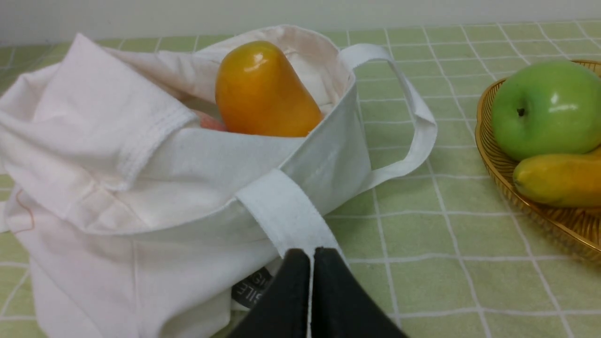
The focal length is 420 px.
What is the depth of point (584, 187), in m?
0.26
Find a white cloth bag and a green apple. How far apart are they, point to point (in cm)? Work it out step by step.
White cloth bag: at (159, 204), depth ≈ 21.0 cm
Green apple: at (545, 111), depth ≈ 29.8 cm
Difference in the image plane ≈ 24.8 cm
Depth difference = 29.8 - 21.0 = 8.8 cm
Distance = sqrt(difference in the image plane^2 + depth difference^2) = sqrt(24.8^2 + 8.8^2) = 26.3 cm
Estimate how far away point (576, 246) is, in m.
0.25
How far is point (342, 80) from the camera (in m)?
0.28
